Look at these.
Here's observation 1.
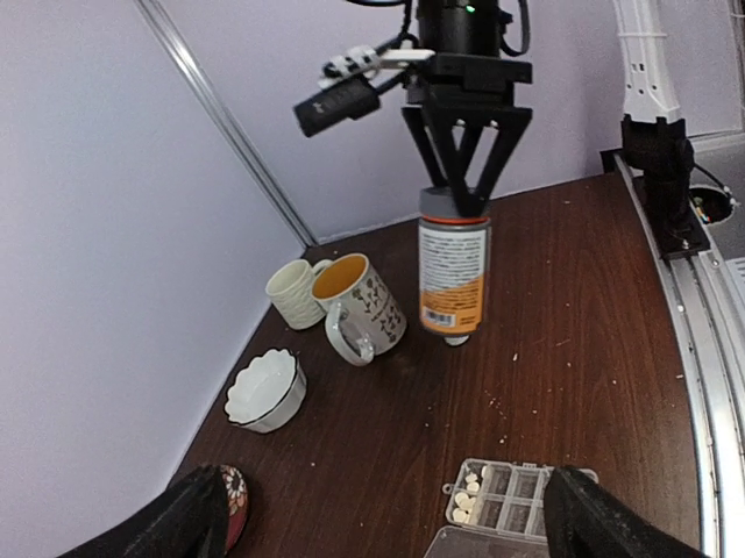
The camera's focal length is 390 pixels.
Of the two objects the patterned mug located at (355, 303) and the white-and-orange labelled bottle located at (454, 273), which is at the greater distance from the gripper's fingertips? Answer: The patterned mug
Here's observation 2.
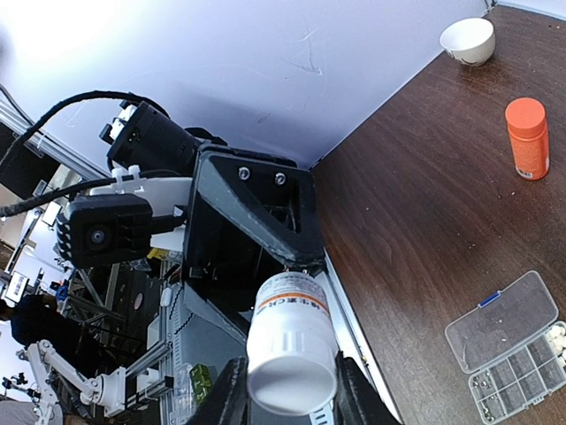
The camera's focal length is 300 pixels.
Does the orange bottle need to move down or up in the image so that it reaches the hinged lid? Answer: Down
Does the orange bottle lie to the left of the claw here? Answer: No
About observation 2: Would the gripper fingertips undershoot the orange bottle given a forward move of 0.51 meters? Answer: No
